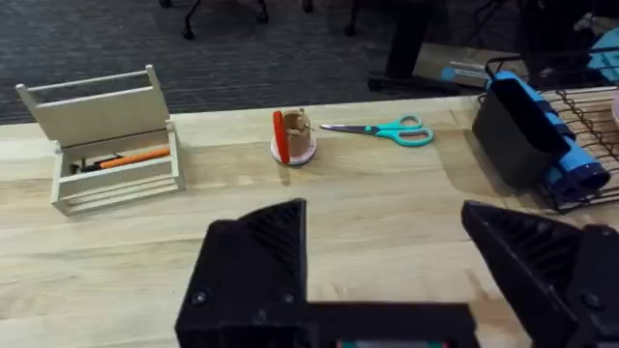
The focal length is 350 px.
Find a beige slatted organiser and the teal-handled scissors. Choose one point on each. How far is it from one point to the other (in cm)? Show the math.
Beige slatted organiser: pixel (102, 125), depth ≈ 56.8 cm
Teal-handled scissors: pixel (404, 127), depth ≈ 66.2 cm
Offset across the image ≈ 51.5 cm
Depth offset = 66.2 − 56.8 = 9.4 cm
Total distance = √(offset across the image² + depth offset²) = √(51.5² + 9.4²) = 52.4 cm
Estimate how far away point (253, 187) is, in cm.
59.0
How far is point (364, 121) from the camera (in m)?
0.683
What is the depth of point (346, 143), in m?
0.649
